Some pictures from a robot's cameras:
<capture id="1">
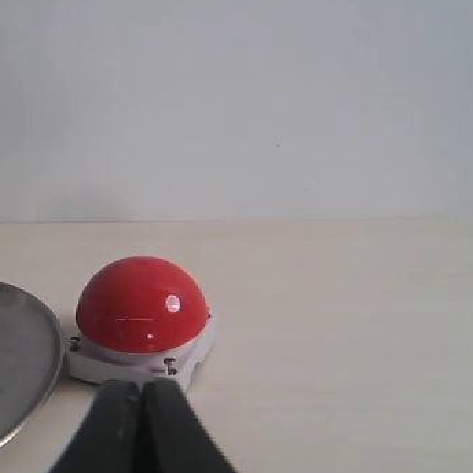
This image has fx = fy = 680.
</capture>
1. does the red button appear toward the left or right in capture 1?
Left.
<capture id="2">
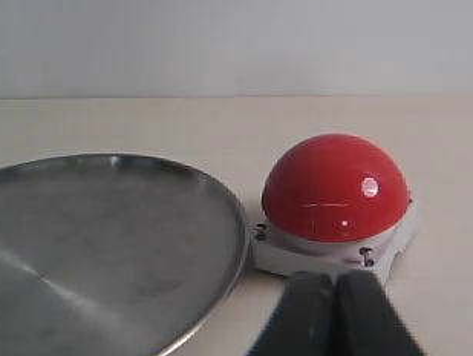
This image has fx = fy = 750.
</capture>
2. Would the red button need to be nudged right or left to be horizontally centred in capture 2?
Left.
